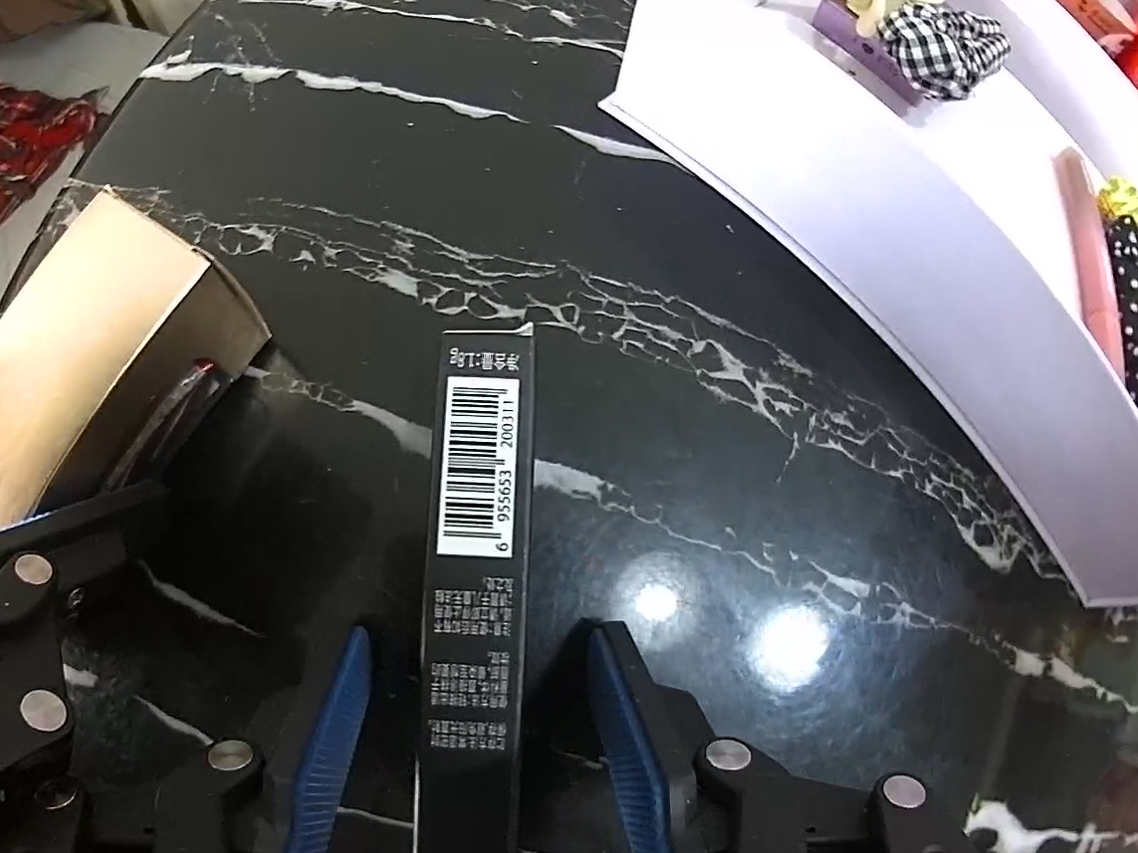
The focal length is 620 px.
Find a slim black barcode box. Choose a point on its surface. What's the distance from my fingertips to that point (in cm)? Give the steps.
Where the fingertips would meet: pixel (485, 643), depth ~ 12.9 cm
Slim black barcode box: pixel (472, 628), depth ~ 10.2 cm
Ahead = object depth - fingertip depth = 10.2 - 12.9 = -2.7 cm
Right of the fingertips ~ -0.2 cm
Down from the fingertips ~ -1.1 cm
Straight-line distance = sqrt(ahead**2 + right**2 + down**2) = sqrt((-2.7)**2 + (-0.2)**2 + (-1.1)**2) = 2.9 cm
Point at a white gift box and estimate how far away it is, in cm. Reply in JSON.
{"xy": [931, 215], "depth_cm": 9.7}
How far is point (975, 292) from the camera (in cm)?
10.0
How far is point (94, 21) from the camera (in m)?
0.48
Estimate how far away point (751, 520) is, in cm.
13.0
